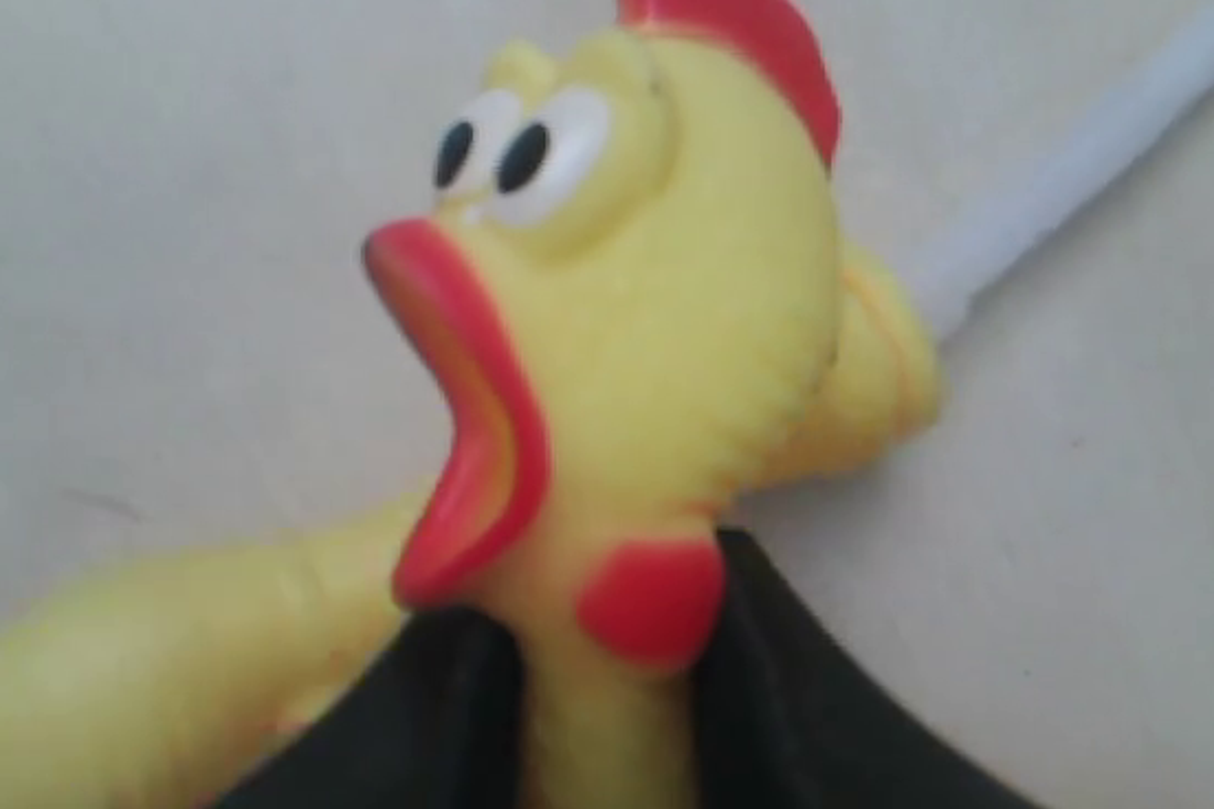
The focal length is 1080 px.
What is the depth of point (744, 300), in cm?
9.7
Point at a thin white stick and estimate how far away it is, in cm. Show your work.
Location: (975, 253)
Endpoints: (1071, 132), (1116, 180)
Apparent size = sqrt((1116 - 1071)**2 + (180 - 132)**2) = 66 px
Physical size ~ 1.3 cm
Distance = focal length * physical size / apparent size = 1080 * 1.3 / 66 = 21.3 cm
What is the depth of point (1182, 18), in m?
0.20
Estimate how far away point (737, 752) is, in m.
0.07
